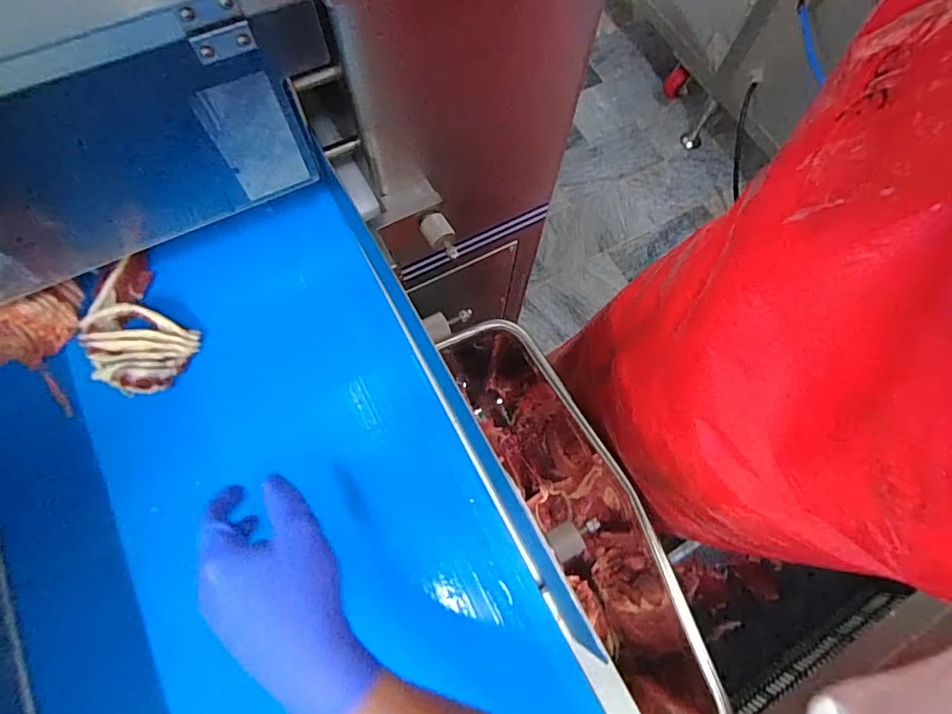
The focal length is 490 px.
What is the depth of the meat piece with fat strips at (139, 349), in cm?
46.0
